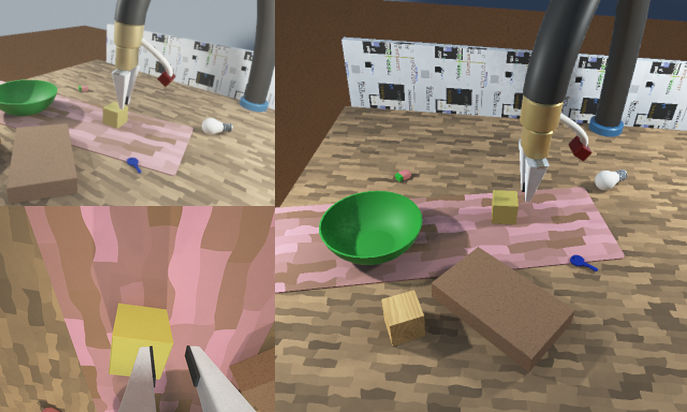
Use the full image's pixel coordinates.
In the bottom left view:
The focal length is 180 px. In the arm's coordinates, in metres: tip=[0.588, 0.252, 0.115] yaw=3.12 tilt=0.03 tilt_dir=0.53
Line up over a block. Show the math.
Block: pixel (137, 334)
Going straight down, the gripper lands at: (160, 297)
Error right in the picture ~ -0.021 m
Error up in the picture ~ -0.009 m
Picture right, in the arm's axes = (cos(yaw), sin(yaw)) = (cos(3.12), sin(3.12)) = (-1.000, 0.022)
Picture up, in the arm's axes = (-sin(yaw), cos(yaw)) = (-0.022, -1.000)
Move = error right * picture right + error up * picture up = -0.021 * (-1.000, 0.022) + (-0.009) * (-0.022, -1.000) = (0.021, 0.009) m
Target = tip + move = (0.588, 0.252) + (0.021, 0.009) = (0.609, 0.261) m
Distance to move = sqrt(0.021**2 + 0.009**2) = 0.023 m
Lined up to begin with (within 0.02 m)? 0.023 >= 0.02, so no
